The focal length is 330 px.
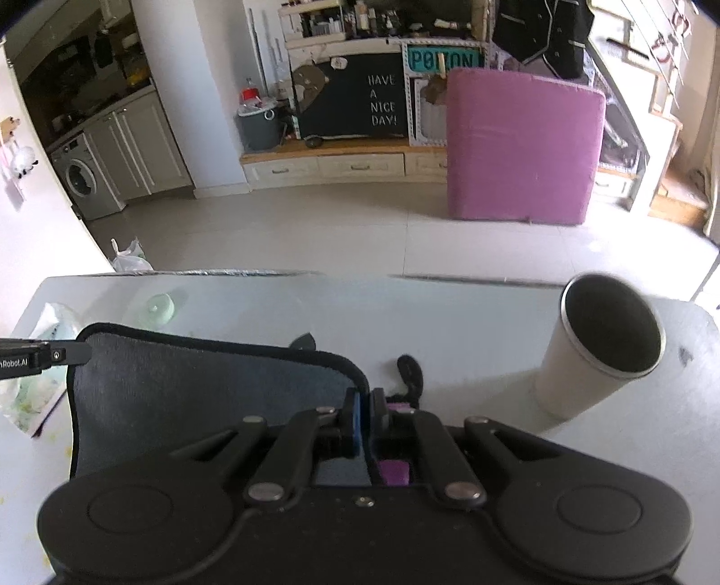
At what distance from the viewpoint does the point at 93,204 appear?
210.2 centimetres

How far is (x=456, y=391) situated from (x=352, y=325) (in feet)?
0.39

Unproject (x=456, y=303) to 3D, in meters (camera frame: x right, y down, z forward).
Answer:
(0.090, -0.008, 0.326)

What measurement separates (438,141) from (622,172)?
1.15 m

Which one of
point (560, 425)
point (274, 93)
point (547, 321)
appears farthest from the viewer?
point (274, 93)

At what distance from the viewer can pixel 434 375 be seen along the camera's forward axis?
0.28m

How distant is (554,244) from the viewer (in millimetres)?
1431

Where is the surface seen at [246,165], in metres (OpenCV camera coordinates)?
(-0.742, -0.908, 1.837)

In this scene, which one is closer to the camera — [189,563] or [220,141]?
[189,563]

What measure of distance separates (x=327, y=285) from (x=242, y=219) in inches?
65.45

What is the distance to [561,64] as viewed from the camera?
39.84 inches

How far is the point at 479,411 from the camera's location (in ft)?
0.84

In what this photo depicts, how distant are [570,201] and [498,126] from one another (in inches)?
21.74

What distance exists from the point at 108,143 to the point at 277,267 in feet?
6.05

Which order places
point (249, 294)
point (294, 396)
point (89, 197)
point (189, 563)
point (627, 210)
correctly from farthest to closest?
point (89, 197) → point (627, 210) → point (249, 294) → point (294, 396) → point (189, 563)

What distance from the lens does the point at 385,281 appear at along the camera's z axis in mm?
355

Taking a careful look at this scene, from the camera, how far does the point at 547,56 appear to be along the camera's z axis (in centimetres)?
100.9

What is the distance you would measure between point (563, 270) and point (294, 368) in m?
1.50

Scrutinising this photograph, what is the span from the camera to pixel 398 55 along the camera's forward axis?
4.145 ft

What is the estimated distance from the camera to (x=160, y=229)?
190.4 cm

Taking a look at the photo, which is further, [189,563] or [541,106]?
[541,106]

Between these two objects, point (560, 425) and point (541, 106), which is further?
point (541, 106)

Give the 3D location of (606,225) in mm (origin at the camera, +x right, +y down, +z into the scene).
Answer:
(1363, -494, 1497)
